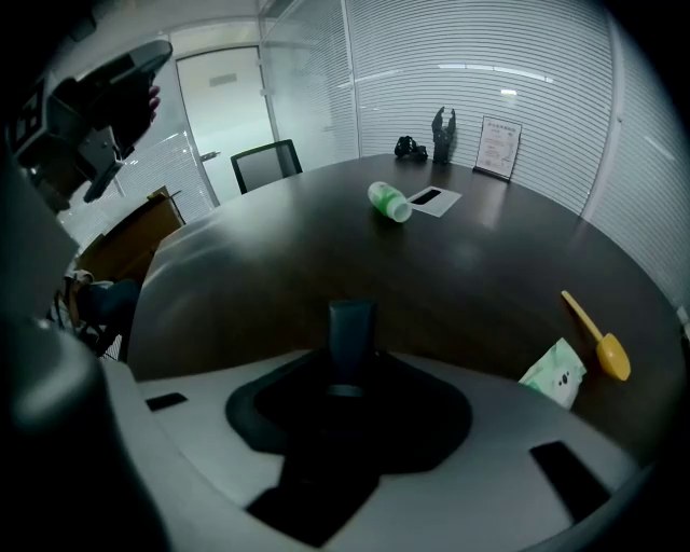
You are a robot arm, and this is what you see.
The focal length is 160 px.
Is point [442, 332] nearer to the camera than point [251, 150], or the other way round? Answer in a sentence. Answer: Point [442, 332] is nearer.
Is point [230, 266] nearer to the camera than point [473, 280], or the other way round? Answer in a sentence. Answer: Point [473, 280] is nearer.
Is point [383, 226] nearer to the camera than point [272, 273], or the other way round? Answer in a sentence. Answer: Point [272, 273] is nearer.
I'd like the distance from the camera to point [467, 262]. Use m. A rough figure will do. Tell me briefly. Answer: Estimated at 0.16 m.
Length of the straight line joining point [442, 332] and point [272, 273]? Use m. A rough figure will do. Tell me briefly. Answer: approx 0.18 m
